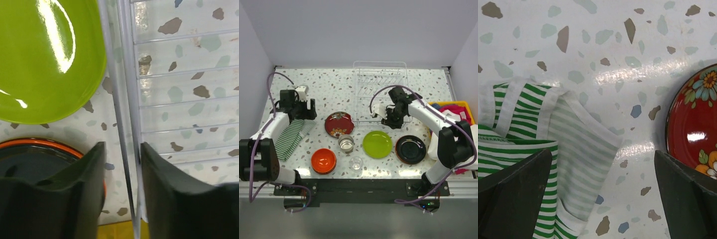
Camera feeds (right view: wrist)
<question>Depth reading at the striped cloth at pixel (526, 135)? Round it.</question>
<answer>The depth of the striped cloth at pixel (526, 135) is 21cm.</answer>
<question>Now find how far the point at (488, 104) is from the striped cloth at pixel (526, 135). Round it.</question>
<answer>From the striped cloth at pixel (526, 135) to the point at (488, 104) it is 5cm.</answer>
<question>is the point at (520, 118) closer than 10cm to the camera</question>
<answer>No.</answer>
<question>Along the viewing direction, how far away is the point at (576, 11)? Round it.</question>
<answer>The picture puts the point at (576, 11) at a depth of 21cm.</answer>
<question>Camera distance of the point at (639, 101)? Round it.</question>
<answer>Seen from the camera, the point at (639, 101) lies at a depth of 22cm.</answer>
